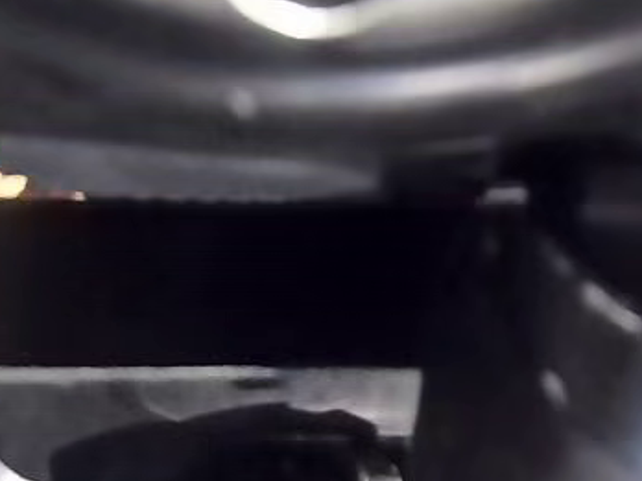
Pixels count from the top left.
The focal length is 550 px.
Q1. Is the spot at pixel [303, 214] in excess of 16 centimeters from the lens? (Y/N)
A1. N.

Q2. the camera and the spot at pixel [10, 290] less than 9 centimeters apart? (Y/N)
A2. Y.

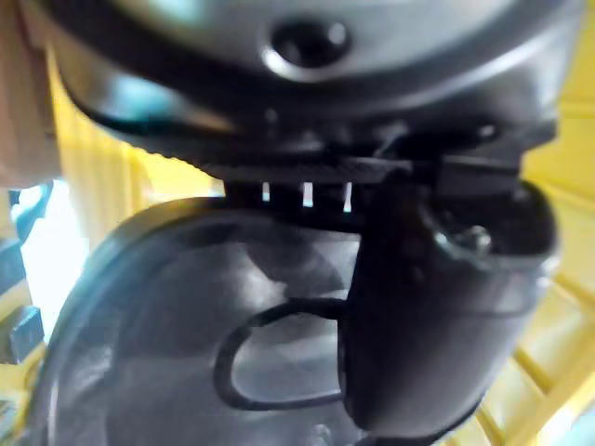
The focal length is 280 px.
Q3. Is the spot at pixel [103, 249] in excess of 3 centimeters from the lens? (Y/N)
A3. Y.

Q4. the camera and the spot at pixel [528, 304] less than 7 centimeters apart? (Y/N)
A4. Y.

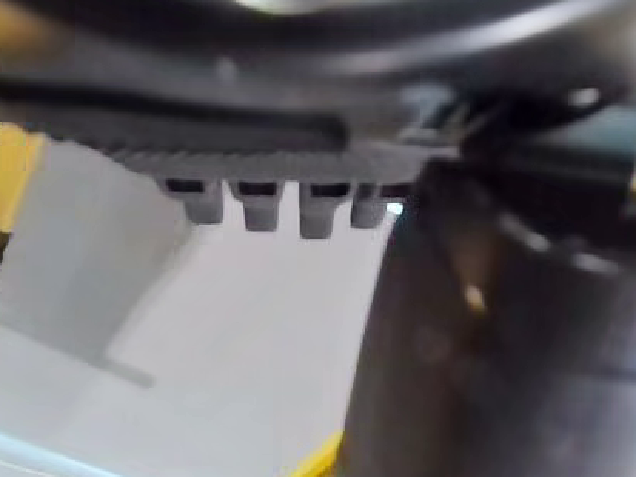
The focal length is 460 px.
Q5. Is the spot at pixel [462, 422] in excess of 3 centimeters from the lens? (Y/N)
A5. Y.

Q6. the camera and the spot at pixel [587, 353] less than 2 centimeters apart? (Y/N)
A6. N.

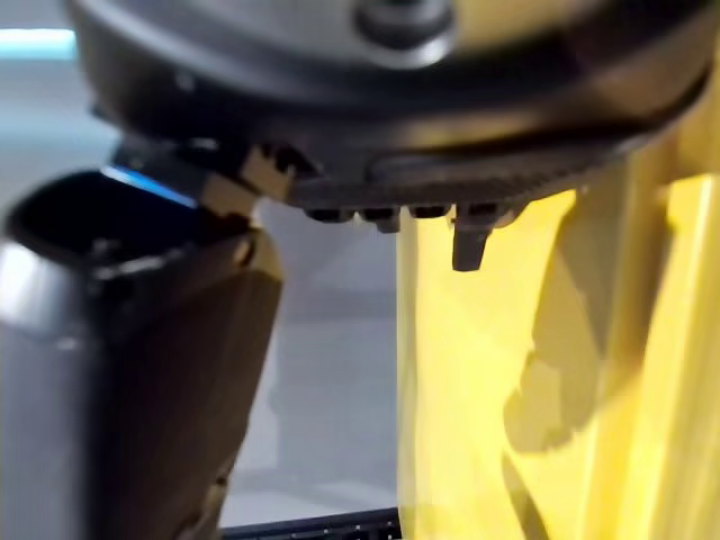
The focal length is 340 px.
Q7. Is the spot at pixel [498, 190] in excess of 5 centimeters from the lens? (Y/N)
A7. Y.

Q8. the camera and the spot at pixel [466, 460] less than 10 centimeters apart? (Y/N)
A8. N.

